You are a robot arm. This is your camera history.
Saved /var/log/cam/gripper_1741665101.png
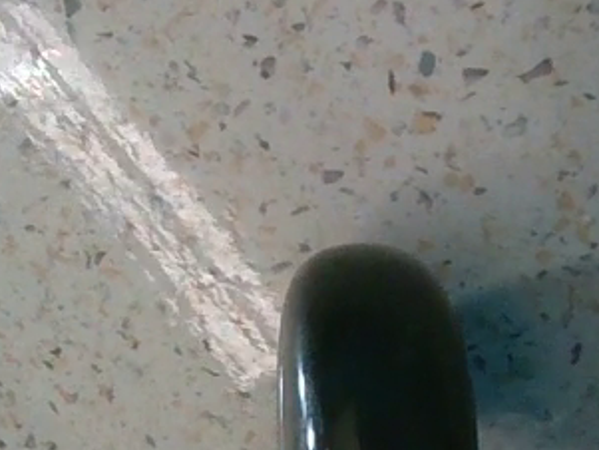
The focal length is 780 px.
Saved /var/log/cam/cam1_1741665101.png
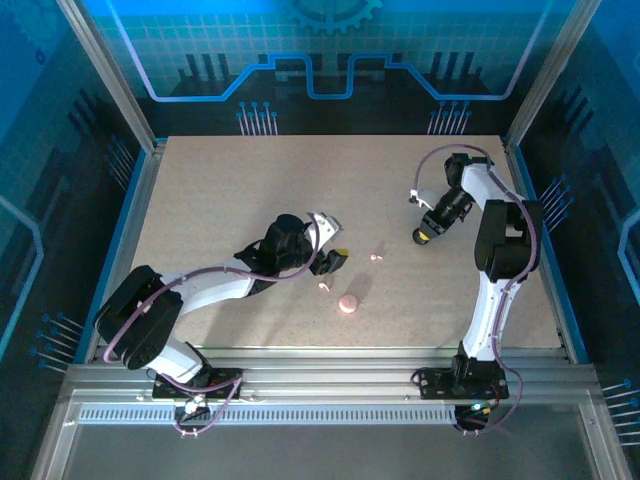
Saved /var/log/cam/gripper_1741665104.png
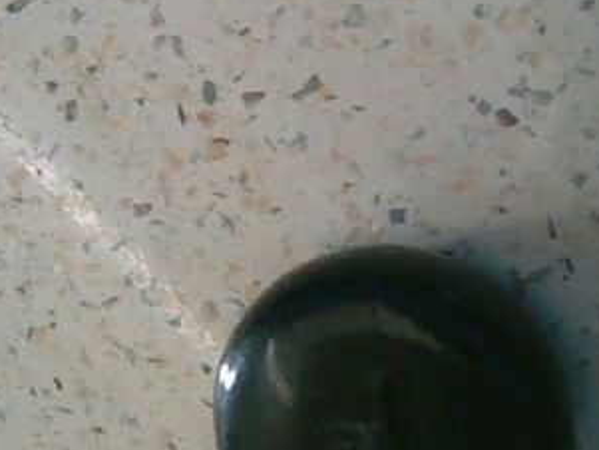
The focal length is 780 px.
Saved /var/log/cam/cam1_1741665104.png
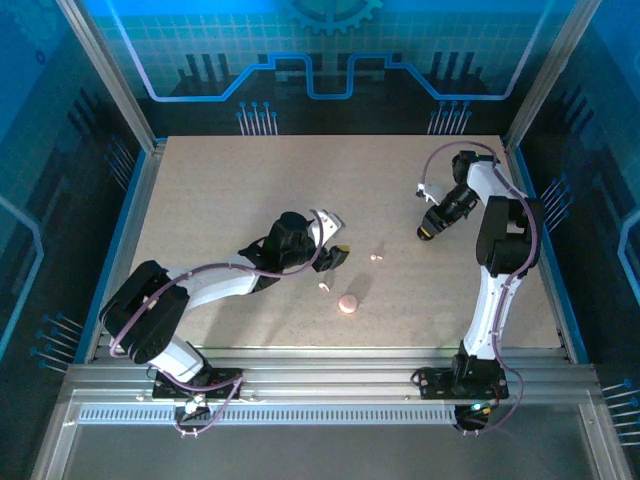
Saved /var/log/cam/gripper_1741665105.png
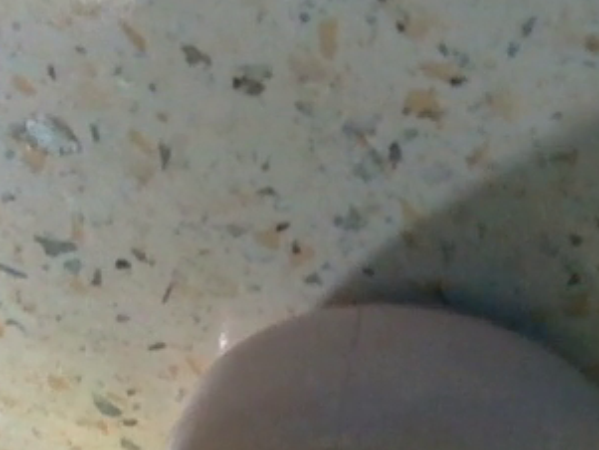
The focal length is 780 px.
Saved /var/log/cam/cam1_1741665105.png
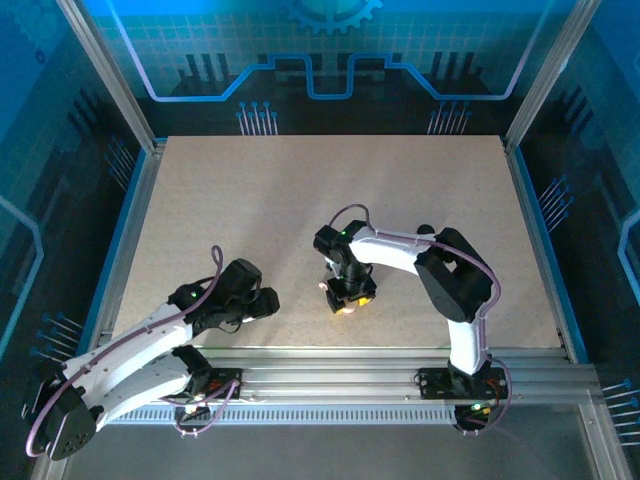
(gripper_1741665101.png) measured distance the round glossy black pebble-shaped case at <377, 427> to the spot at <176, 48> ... 7.2 cm
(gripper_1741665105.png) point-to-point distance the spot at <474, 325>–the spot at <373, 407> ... 1.3 cm
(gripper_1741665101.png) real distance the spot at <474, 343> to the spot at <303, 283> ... 3.9 cm
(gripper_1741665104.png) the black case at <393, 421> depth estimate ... 9.3 cm
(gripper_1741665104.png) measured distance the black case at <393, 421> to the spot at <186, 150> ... 5.2 cm
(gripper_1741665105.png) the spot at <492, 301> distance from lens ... 7.5 cm
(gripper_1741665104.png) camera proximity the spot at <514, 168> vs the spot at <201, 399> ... the spot at <514, 168>
